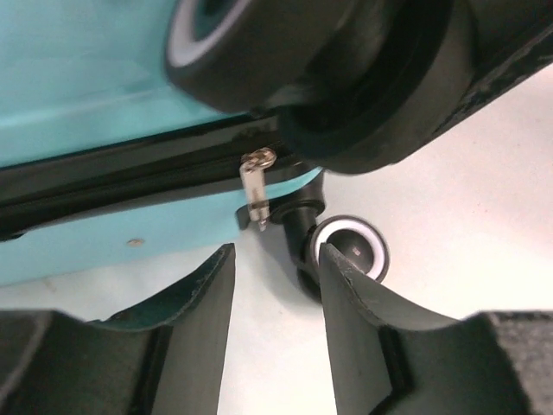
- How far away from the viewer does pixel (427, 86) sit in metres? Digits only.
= 0.066
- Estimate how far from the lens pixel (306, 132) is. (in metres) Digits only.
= 0.090
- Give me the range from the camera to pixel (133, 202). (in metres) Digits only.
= 0.179
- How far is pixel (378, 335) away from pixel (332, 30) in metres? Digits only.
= 0.056
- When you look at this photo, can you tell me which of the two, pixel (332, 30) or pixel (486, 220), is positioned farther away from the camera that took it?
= pixel (486, 220)
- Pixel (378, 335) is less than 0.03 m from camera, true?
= nope
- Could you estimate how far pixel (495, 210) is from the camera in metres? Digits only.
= 0.284
